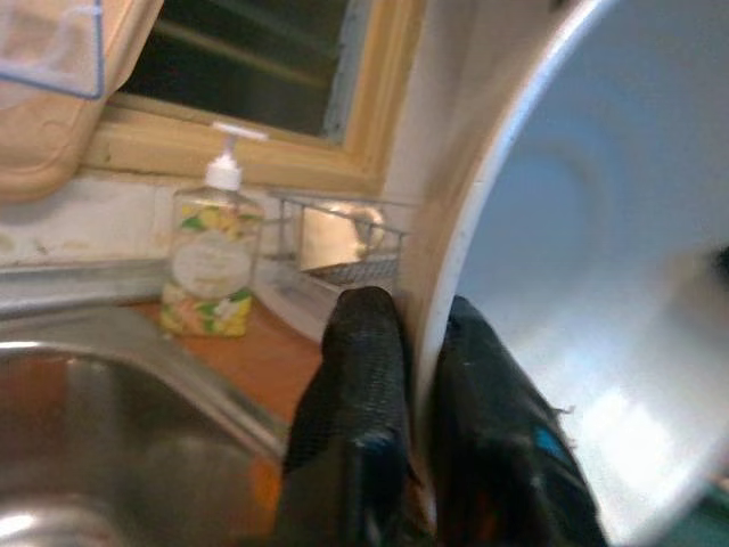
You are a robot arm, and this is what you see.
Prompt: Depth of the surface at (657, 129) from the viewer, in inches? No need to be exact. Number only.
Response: 5

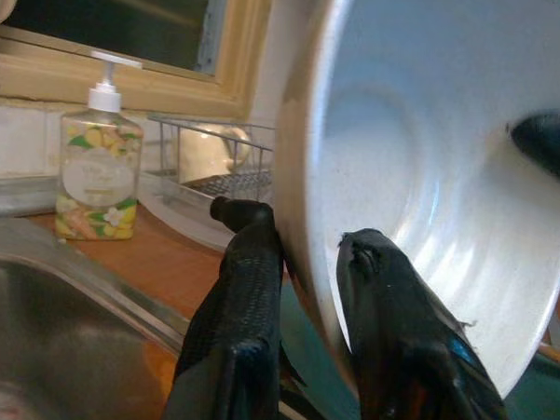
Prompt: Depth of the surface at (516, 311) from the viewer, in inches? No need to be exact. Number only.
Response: 6

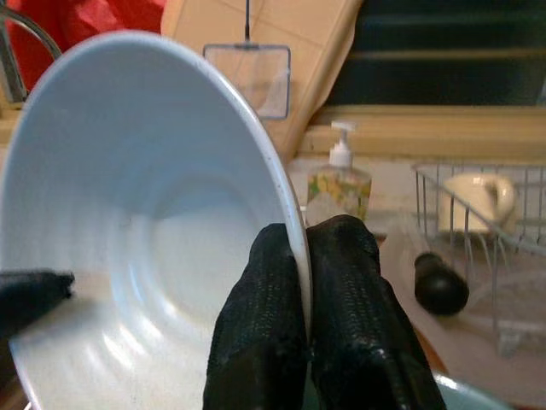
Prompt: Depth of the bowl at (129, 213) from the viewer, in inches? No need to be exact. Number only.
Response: 7

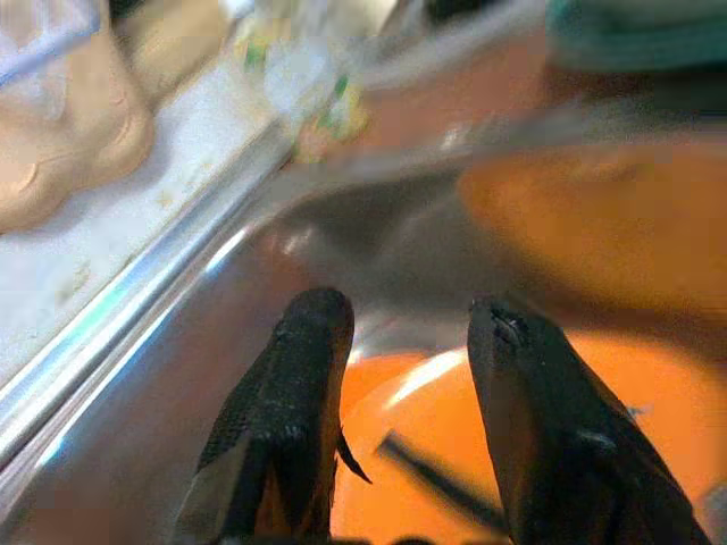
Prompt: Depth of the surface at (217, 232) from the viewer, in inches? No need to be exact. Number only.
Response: 16

